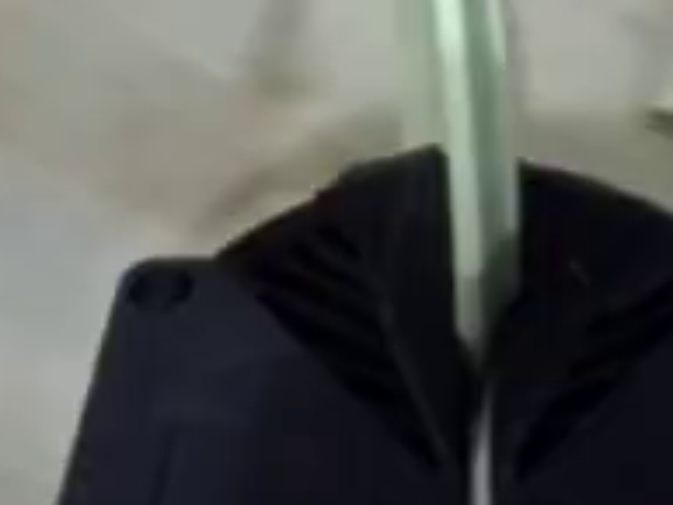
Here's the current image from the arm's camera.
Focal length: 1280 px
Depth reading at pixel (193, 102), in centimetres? 38.4
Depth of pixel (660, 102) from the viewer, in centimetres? 38.0
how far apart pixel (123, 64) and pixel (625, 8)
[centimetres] 15.3
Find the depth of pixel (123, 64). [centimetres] 38.3
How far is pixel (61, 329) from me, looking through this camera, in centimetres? 38.8
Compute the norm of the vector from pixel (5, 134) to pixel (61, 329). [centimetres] 6.0
